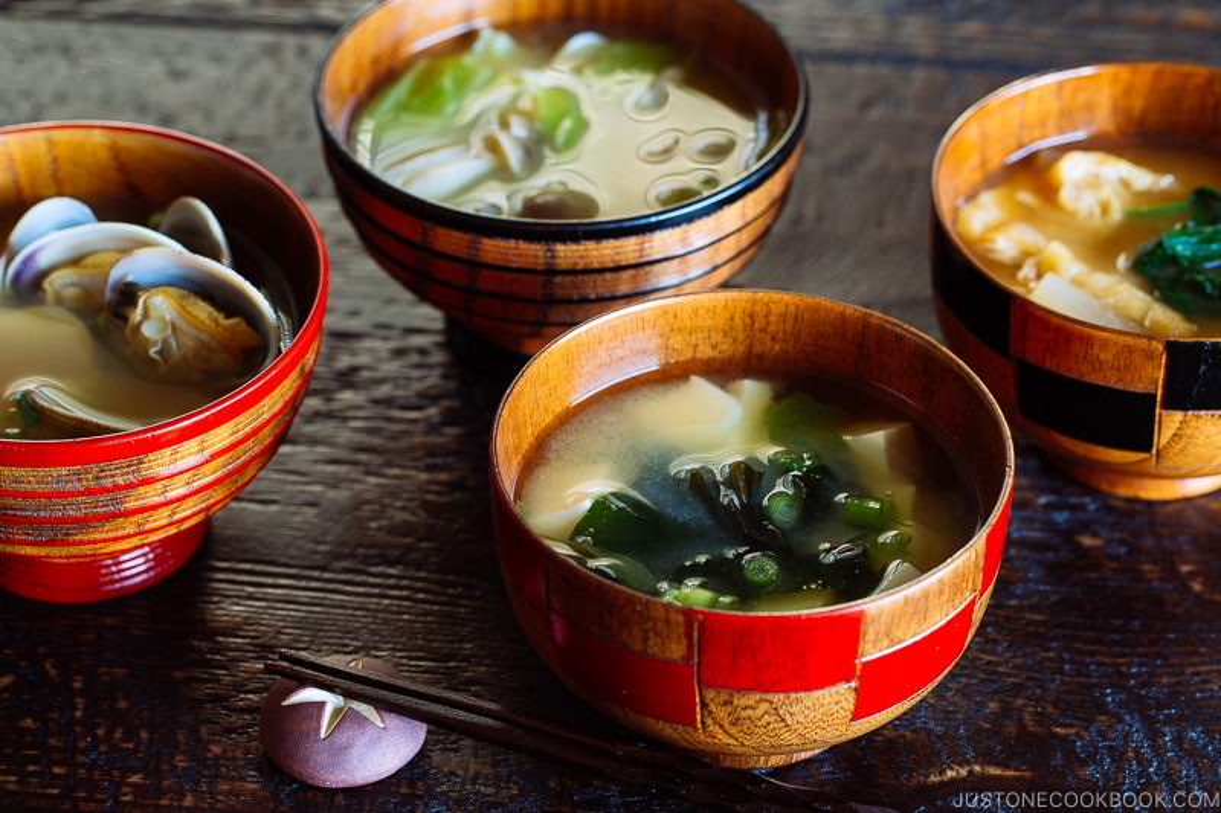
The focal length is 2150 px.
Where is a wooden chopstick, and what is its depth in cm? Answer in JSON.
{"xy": [560, 742], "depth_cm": 46.6}
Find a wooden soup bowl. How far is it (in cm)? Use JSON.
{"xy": [751, 652], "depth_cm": 42.6}
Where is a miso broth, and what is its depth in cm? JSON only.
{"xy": [750, 491], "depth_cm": 48.8}
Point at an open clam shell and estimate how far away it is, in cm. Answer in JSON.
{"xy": [194, 282], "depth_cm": 52.5}
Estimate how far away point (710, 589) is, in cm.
45.9
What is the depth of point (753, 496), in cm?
48.6
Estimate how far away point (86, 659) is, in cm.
50.7
